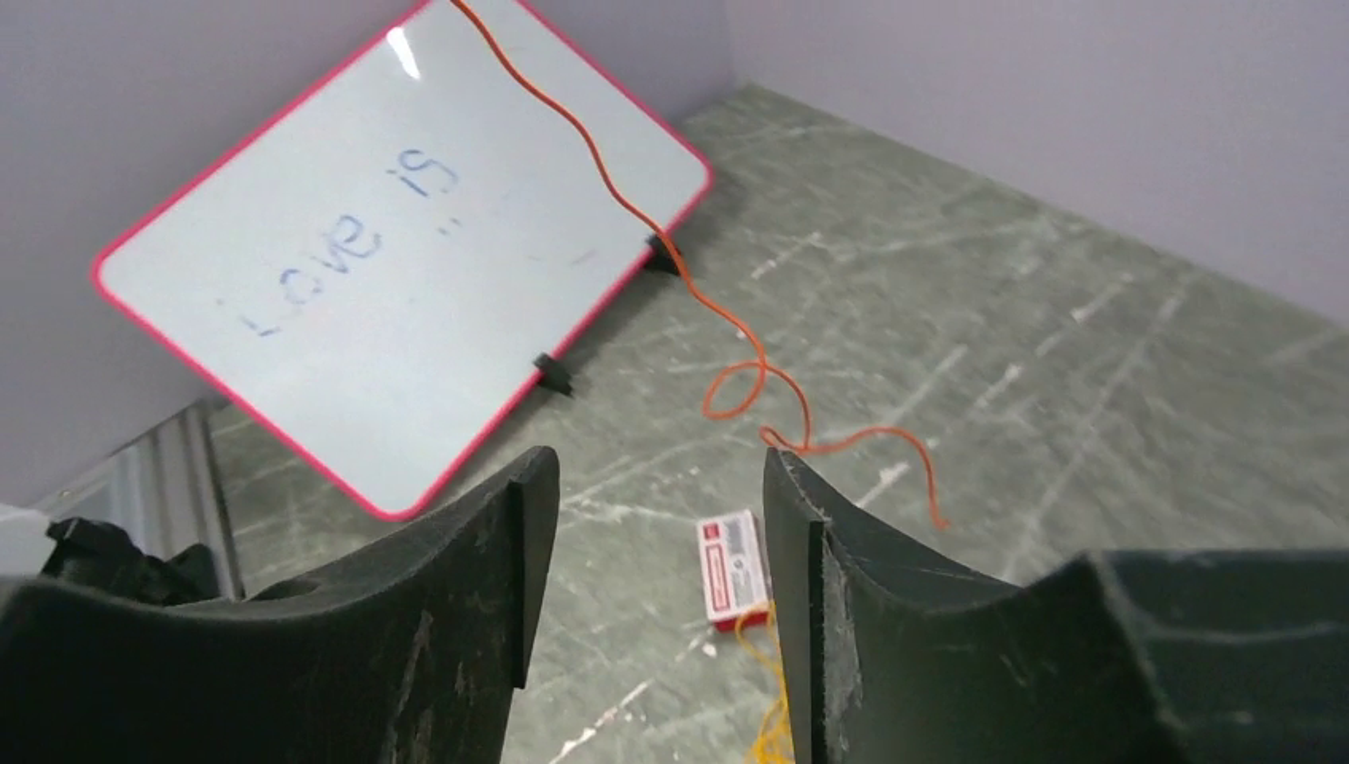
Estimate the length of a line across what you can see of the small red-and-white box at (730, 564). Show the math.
Physical size ≈ 6.6 cm
Endpoints: (721, 516), (741, 616)
Apparent size = √((741 − 721)² + (616 − 516)²) = 102 px
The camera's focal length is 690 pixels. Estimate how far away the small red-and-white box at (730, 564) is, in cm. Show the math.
Distance from the camera = focal length × physical size ÷ apparent size = 690 × 6.6 ÷ 102 = 44.6 cm
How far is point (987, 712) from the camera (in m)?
0.048
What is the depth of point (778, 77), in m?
0.794
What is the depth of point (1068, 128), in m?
0.533
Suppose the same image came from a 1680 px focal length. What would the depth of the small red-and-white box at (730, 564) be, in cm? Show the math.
Distance from the camera = focal length × physical size ÷ apparent size = 1680 × 6.6 ÷ 102 = 108.7 cm
